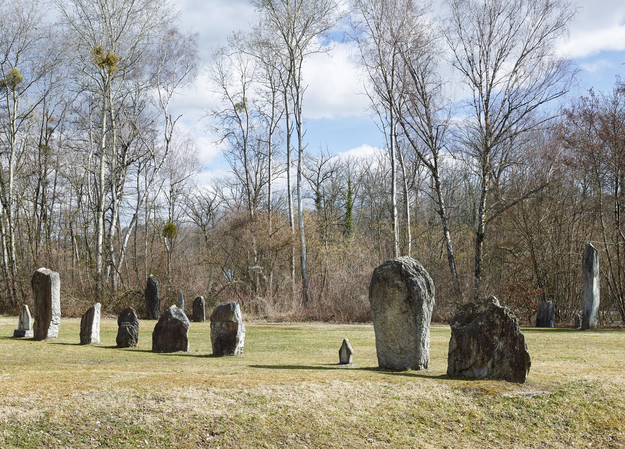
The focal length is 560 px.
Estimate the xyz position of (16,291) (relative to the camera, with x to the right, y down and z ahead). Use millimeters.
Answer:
(-12322, 2774, 23234)

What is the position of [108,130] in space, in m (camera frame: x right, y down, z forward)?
(-10.22, -4.70, 27.94)

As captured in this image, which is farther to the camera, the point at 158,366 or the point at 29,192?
the point at 29,192

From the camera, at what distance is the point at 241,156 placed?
3666 cm

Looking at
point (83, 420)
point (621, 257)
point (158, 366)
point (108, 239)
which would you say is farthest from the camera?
point (108, 239)

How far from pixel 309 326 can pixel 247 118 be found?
17.8m

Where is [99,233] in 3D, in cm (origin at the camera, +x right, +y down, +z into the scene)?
(-940, 38, 2466)

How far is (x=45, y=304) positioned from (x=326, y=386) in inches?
334

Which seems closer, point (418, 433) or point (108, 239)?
point (418, 433)

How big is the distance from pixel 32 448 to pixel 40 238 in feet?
78.4

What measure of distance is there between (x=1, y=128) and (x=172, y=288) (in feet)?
39.6

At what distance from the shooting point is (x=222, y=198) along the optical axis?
45.6 meters

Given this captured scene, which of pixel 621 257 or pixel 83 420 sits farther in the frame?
pixel 621 257

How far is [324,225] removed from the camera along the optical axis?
3356cm

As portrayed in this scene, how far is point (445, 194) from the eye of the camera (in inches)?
1682

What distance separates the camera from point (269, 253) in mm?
26766

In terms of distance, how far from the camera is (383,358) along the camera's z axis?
953cm

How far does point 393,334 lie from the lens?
933 centimetres

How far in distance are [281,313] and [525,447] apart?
17.3 metres

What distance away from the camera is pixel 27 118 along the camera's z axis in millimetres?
28406

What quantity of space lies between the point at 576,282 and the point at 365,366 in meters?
14.7

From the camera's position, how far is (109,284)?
25.3 meters

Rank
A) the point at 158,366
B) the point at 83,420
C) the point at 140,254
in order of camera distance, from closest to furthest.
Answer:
1. the point at 83,420
2. the point at 158,366
3. the point at 140,254
